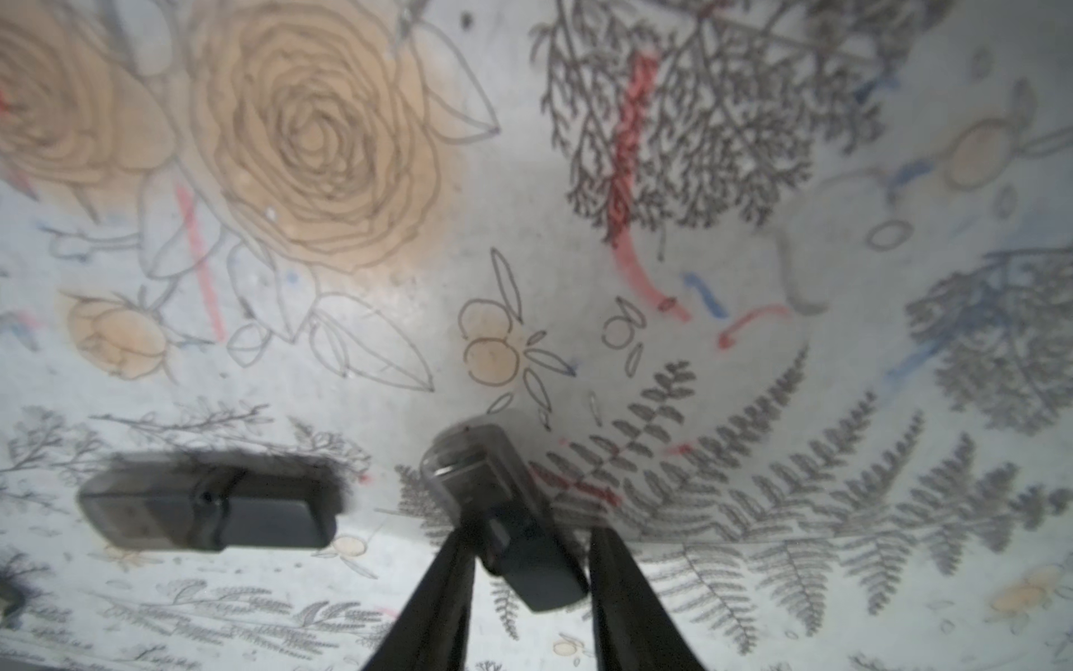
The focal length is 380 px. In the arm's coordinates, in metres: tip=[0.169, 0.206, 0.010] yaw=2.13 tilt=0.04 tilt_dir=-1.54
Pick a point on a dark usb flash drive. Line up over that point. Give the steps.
Dark usb flash drive: at (493, 494)
Spot straight below the gripper: (533, 549)
Offset right in the picture ≈ -0.008 m
Offset up in the picture ≈ 0.024 m
Picture right, in the arm's axes = (cos(yaw), sin(yaw)) = (cos(2.13), sin(2.13)) = (-0.531, 0.848)
Picture up, in the arm's axes = (-sin(yaw), cos(yaw)) = (-0.848, -0.531)
Move = offset right × picture right + offset up × picture up = -0.008 × (-0.531, 0.848) + 0.024 × (-0.848, -0.531) = (-0.016, -0.020) m
Target = tip + move = (0.169, 0.206) + (-0.016, -0.020) = (0.153, 0.186) m
Length of the move = √((-0.016)² + (-0.020)²) = 0.026 m
Lined up before moving (within 0.02 m)? 0.026 ≥ 0.02, so no
